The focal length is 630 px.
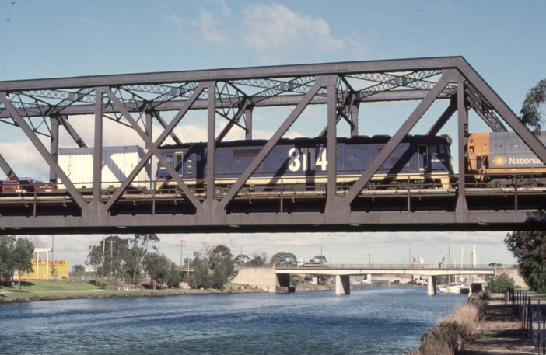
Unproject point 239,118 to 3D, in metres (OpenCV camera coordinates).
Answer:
(-2.35, -4.10, 43.68)

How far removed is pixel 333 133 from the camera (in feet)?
104

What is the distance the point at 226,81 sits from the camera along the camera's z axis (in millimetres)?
32887

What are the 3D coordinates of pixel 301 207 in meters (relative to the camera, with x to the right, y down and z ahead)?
(1.62, 1.74, 36.23)

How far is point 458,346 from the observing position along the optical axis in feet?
123

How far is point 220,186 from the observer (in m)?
47.7

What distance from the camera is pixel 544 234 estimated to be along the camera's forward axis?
6213cm

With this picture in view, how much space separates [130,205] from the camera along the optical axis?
36450mm

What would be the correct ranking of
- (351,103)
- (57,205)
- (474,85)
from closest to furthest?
(474,85) → (57,205) → (351,103)

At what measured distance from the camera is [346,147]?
4703 centimetres

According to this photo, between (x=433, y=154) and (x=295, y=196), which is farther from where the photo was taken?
(x=433, y=154)

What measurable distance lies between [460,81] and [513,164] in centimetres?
1517

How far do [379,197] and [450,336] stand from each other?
472 inches

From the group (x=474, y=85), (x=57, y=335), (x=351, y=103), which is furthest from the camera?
(x=57, y=335)

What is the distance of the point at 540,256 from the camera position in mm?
62040

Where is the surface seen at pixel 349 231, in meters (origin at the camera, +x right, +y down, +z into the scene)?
(4.16, 2.95, 34.43)

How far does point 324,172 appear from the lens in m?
45.4

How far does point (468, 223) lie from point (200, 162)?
23.9 m

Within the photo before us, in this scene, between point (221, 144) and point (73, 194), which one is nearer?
point (73, 194)

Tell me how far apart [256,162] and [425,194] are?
8616 millimetres

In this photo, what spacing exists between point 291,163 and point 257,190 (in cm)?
325

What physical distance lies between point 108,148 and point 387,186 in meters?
30.7

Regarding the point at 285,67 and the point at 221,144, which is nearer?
the point at 285,67
